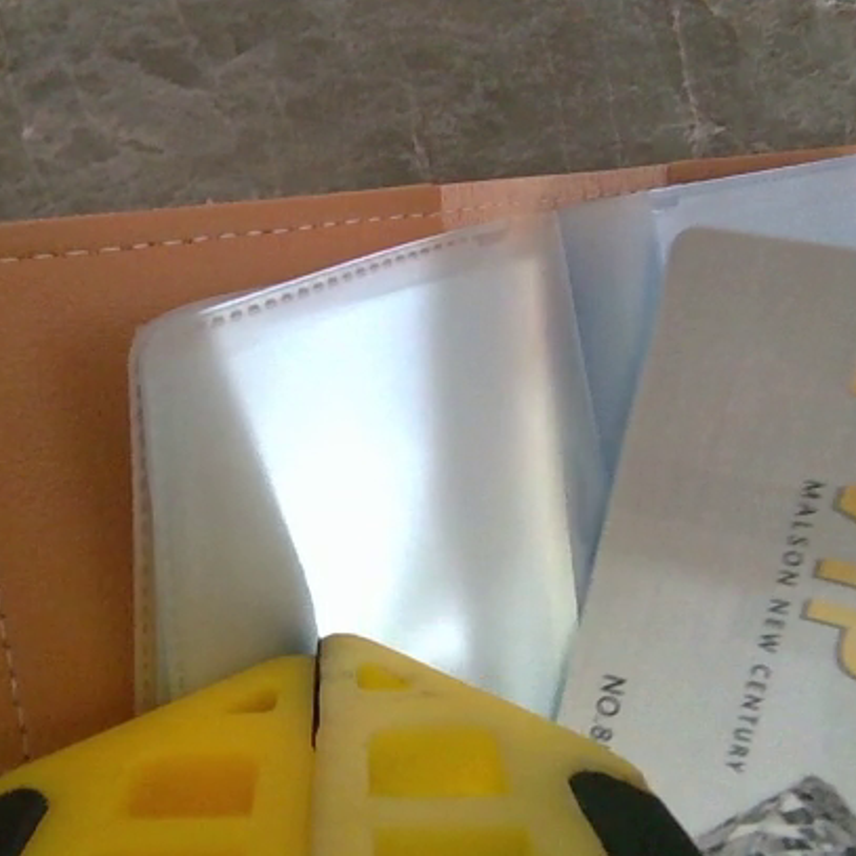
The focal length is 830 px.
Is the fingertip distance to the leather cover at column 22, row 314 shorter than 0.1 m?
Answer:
Yes.
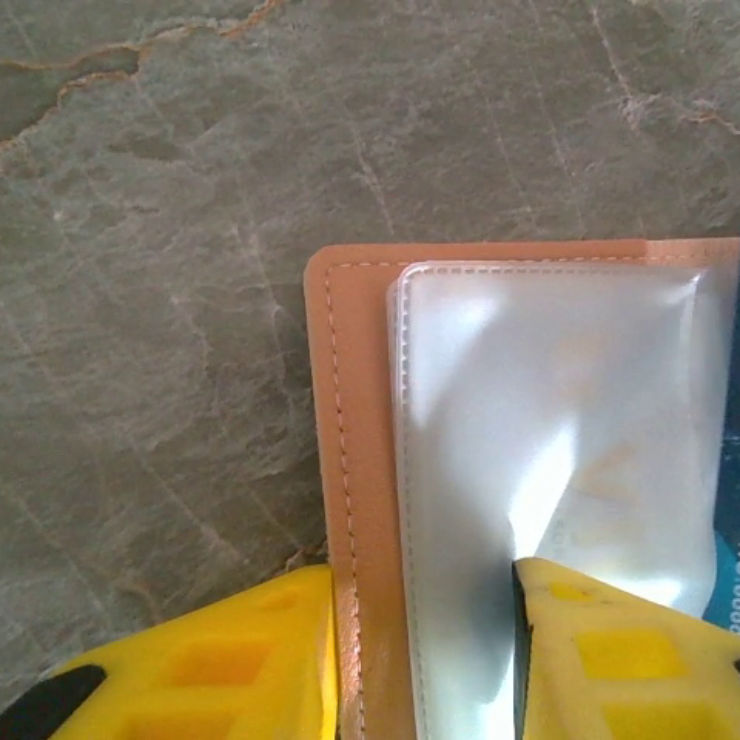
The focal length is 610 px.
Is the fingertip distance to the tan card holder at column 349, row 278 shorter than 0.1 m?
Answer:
Yes.
